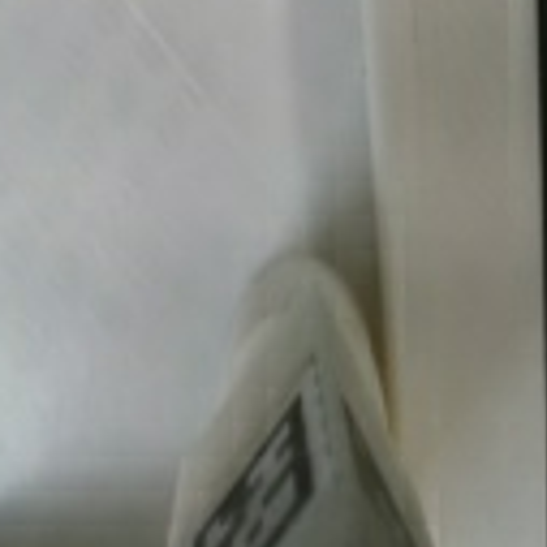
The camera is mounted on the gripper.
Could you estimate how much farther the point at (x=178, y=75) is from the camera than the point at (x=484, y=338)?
2.1 cm
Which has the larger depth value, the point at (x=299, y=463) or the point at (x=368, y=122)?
The point at (x=368, y=122)
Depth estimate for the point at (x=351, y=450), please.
8.3 cm
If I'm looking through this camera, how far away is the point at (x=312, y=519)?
7.5 cm
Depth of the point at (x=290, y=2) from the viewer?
13.9 cm
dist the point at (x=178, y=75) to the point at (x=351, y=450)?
7.4 cm
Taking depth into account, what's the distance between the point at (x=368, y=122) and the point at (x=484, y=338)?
3.6 cm
